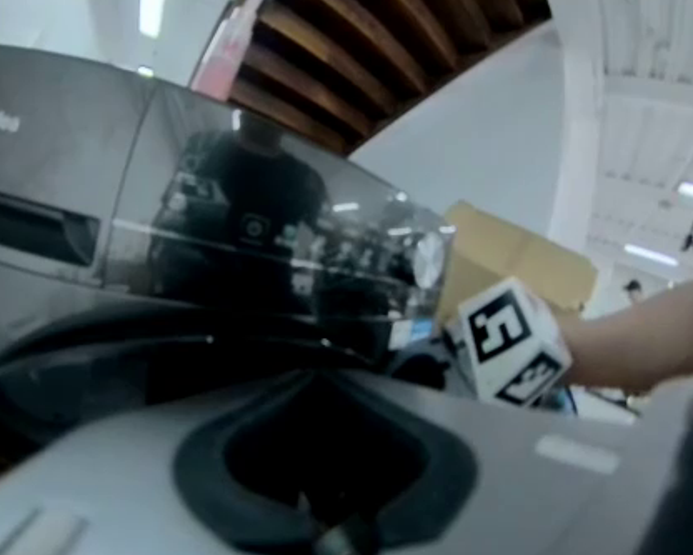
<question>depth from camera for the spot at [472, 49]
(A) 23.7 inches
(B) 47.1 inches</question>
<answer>B</answer>
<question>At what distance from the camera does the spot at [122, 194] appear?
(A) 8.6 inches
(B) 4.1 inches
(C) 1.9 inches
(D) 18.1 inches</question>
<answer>B</answer>
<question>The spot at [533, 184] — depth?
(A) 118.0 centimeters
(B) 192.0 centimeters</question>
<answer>A</answer>
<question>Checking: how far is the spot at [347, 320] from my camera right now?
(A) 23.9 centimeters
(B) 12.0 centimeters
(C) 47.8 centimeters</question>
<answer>A</answer>
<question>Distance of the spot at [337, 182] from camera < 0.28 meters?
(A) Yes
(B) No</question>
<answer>A</answer>
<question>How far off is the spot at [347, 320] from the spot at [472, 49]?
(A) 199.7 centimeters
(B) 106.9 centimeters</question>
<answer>A</answer>
